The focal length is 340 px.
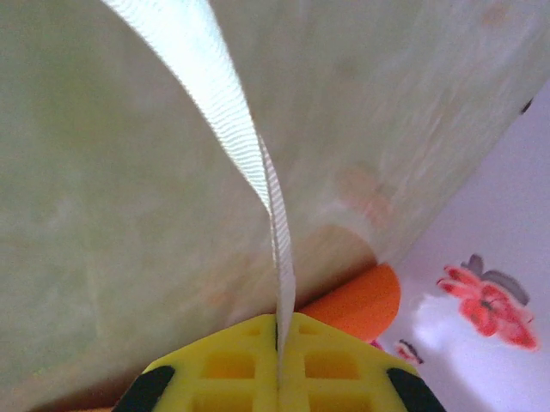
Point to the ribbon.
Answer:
[250,164]

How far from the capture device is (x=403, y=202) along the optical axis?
0.933 ft

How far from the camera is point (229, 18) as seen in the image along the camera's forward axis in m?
0.082

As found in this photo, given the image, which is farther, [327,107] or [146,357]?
[146,357]

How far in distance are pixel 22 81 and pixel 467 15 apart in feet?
0.555

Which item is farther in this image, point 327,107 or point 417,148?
point 417,148

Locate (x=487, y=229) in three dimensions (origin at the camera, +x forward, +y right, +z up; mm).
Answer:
(380, 241, -27)

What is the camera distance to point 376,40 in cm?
12.2

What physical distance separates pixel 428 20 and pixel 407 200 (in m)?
0.180

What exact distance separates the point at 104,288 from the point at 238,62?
0.091 metres

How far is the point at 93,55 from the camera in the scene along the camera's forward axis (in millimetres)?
69

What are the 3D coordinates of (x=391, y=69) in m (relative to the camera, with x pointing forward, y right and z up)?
(0.140, 0.048, 0.057)

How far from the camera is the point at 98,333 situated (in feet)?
0.454

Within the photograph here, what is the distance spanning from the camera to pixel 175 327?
7.05 inches

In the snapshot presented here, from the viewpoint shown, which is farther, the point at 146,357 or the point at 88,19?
the point at 146,357

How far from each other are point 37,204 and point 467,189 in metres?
0.412

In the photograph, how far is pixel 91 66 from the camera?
0.070 metres

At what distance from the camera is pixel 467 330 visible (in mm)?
429
